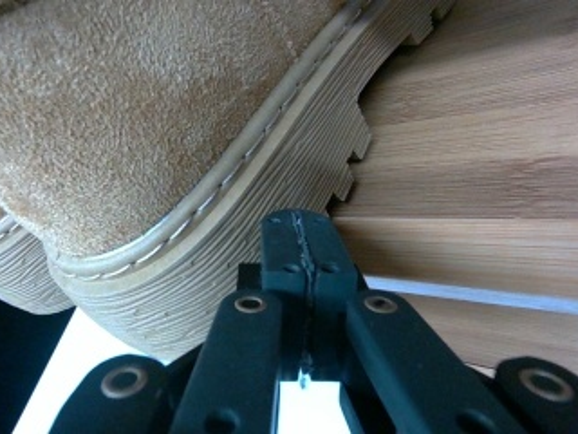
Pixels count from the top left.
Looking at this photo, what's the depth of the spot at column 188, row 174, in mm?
99 mm
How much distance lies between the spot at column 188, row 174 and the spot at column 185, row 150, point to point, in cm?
1.4 cm
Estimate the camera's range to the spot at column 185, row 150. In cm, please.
11.0 cm
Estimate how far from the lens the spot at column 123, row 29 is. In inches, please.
3.6 in
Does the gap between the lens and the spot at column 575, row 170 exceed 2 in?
Yes
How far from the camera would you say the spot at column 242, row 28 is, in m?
0.113 m
